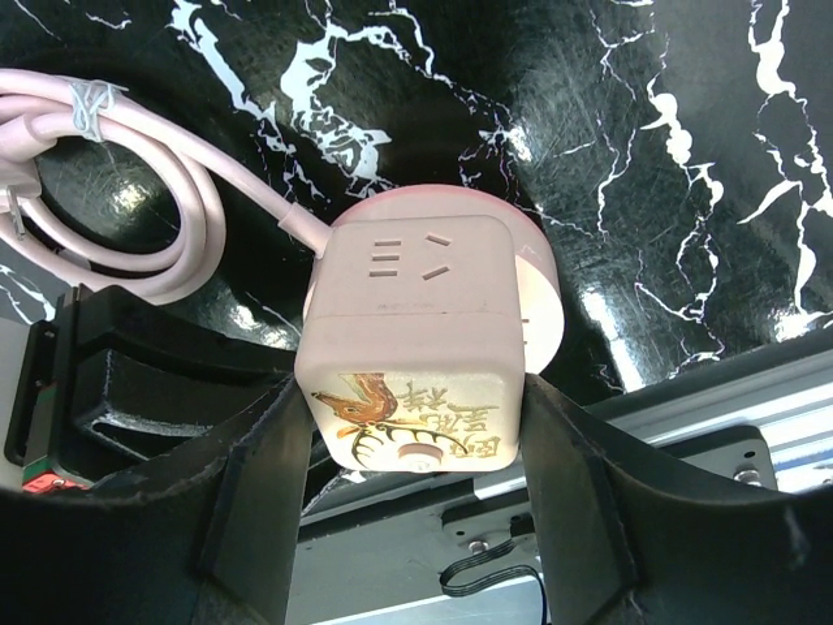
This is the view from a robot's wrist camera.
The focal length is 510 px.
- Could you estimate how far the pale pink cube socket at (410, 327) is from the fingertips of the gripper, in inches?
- 1.3 in.
